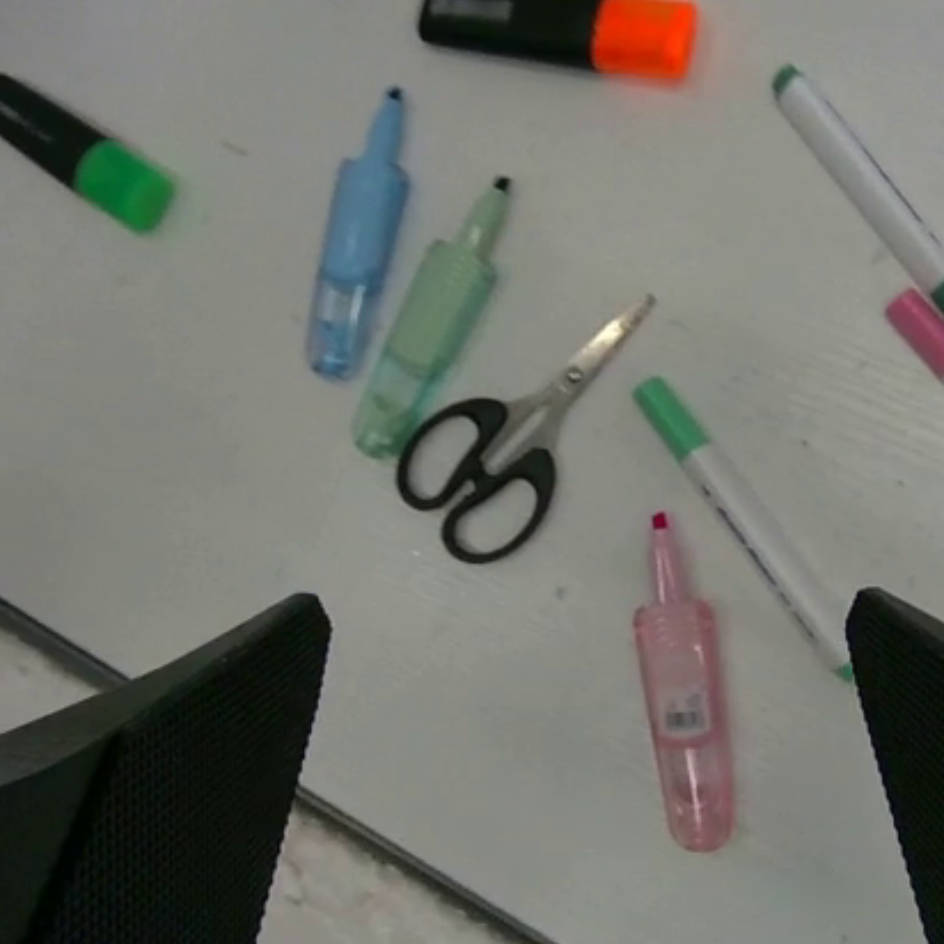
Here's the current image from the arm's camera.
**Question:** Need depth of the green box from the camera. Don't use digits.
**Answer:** not visible

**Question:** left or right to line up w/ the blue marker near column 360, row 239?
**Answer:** left

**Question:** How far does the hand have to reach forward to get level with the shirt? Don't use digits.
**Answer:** shirt not found

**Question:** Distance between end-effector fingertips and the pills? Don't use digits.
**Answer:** not found

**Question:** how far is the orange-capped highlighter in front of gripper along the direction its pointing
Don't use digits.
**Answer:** twenty-five centimetres

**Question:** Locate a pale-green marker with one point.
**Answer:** column 436, row 319

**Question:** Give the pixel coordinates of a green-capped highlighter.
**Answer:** column 76, row 154

